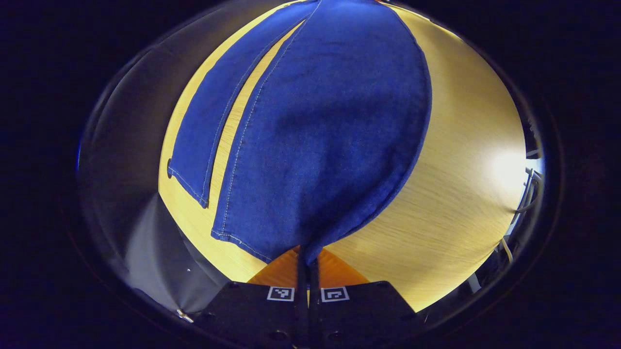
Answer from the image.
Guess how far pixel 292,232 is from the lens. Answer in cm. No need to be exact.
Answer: Close to 13cm.
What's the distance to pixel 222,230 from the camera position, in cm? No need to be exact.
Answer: Somewhere near 17cm.
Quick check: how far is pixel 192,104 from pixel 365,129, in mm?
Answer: Straight line: 314mm.
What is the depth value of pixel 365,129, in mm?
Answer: Roughly 108mm.
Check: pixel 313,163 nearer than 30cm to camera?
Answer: yes
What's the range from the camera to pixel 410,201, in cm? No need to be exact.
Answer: Around 10cm.
